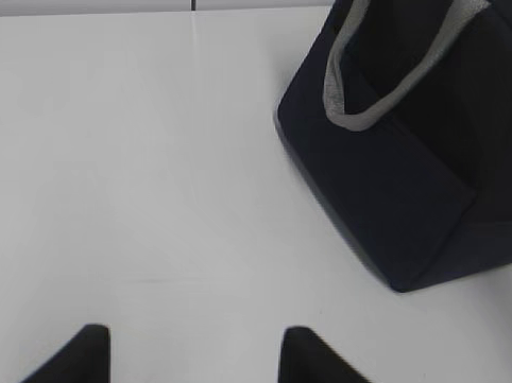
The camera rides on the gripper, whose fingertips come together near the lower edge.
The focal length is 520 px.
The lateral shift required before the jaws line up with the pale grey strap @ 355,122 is 12.3 centimetres to the right.
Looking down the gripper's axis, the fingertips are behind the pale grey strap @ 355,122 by 30.7 centimetres.
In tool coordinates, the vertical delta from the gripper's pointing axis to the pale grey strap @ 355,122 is 1.0 centimetres up.
